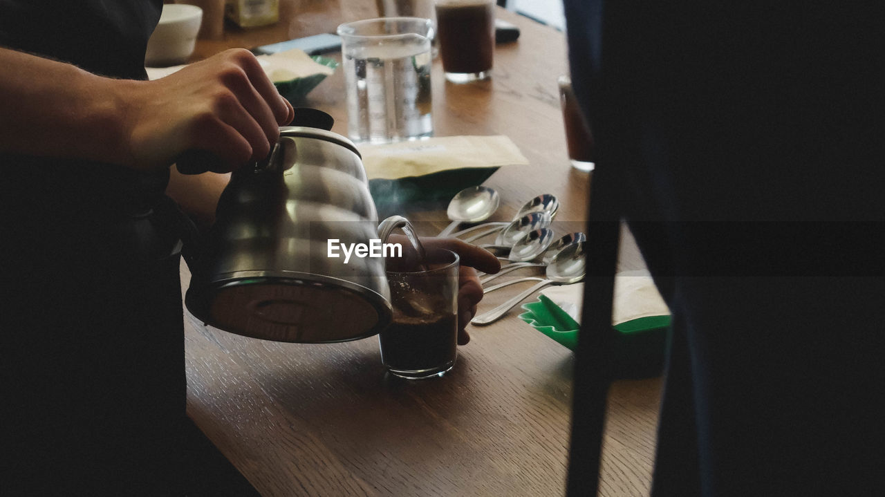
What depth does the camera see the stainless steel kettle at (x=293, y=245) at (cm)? Somewhere near 69.5 cm.
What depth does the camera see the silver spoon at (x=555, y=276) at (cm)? Somewhere near 98.5 cm.
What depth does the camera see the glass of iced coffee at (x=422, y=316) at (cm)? Somewhere near 84.5 cm.
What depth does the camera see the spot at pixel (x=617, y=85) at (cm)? Somewhere near 49.9 cm.
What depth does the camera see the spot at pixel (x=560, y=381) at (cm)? Somewhere near 84.3 cm.
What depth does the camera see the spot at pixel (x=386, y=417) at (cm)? Somewhere near 81.9 cm.
